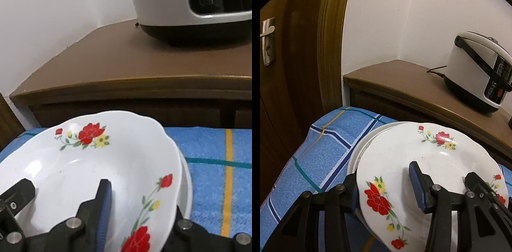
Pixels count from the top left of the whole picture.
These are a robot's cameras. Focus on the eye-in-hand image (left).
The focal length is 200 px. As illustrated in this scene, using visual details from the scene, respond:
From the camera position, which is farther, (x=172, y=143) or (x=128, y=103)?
(x=128, y=103)

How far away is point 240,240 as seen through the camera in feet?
0.200

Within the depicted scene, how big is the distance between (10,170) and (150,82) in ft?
0.577

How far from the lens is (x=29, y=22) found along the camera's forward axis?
1.168ft

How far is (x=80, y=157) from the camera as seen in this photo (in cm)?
17.3

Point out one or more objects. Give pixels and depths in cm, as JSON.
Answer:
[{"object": "brown sideboard", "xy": [197, 71], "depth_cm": 19.6}]

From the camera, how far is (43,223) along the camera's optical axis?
13.2 centimetres

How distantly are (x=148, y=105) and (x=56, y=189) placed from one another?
14.6 centimetres

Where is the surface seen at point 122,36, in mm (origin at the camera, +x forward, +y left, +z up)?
(392, 7, 193)

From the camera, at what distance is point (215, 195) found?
136mm

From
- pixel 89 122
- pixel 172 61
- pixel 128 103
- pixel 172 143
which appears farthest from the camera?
pixel 128 103

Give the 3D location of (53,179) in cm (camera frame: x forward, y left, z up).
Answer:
(16.5, 6.7, -4.8)

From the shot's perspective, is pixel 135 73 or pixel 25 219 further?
pixel 135 73

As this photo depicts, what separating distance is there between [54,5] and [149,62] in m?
0.352

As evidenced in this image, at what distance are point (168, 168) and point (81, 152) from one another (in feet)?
0.323

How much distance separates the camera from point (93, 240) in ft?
0.229

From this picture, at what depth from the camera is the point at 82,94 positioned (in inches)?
10.46

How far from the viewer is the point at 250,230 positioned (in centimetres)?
10.4
